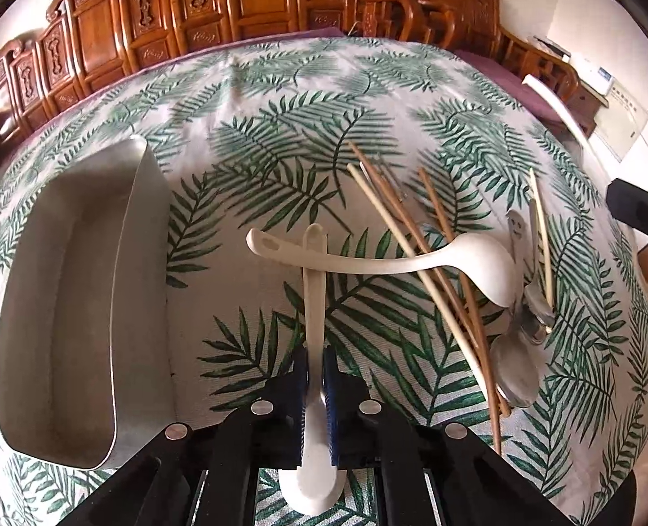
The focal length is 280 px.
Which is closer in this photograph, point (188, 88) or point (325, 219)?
point (325, 219)

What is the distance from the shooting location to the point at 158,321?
129mm

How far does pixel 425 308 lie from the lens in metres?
0.151

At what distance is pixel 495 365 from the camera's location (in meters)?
0.124

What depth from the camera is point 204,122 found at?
9.71 inches

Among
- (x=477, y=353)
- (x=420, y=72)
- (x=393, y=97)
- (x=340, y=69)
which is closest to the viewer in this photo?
(x=477, y=353)

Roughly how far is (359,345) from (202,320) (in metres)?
0.088

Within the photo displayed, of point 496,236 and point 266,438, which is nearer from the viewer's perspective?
point 266,438

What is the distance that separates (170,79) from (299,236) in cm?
41.0

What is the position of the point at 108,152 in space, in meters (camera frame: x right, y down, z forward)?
(-0.161, -0.089, 0.150)

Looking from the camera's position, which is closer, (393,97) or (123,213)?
(123,213)

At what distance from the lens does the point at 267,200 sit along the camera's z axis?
0.187 meters

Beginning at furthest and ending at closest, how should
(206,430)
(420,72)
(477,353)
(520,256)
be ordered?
(420,72) → (520,256) → (477,353) → (206,430)

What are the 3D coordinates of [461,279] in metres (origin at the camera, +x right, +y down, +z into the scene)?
(0.082, 0.009, 0.151)

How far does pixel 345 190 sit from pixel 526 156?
0.819 feet

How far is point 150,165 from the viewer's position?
0.489ft

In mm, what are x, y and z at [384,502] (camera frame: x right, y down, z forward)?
(15, 54, 44)

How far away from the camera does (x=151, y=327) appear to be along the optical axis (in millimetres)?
119

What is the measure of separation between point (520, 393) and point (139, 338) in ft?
0.642

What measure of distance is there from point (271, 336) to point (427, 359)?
85mm

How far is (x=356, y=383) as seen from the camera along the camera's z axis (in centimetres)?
9.0

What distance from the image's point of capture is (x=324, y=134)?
231mm

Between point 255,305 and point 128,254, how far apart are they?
7.4 cm
